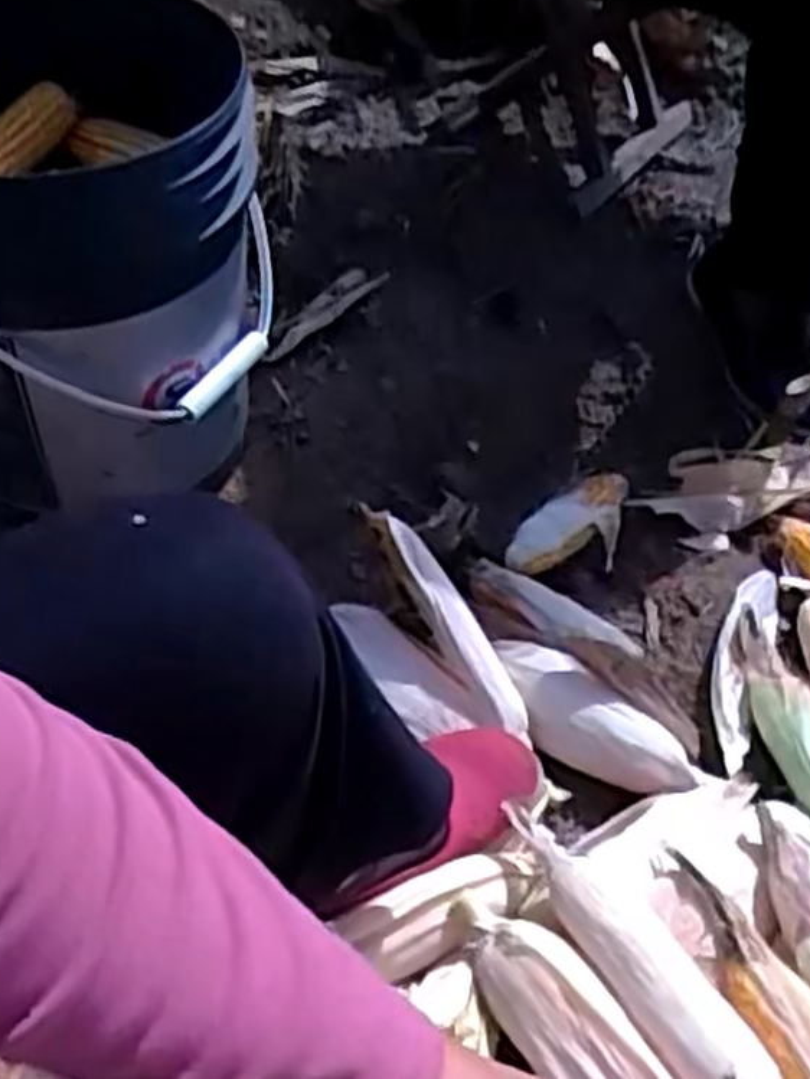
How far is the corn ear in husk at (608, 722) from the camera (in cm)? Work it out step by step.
Edges: (494, 641), (688, 790)
Physical size ≈ 19.0 cm
Apparent size = √((688 - 494)² + (790 - 641)²) = 245 px
Focal length ≈ 1130 px
Depth = focal length · physical size / apparent size = 1130 · 19.0 / 245 = 87.6 cm
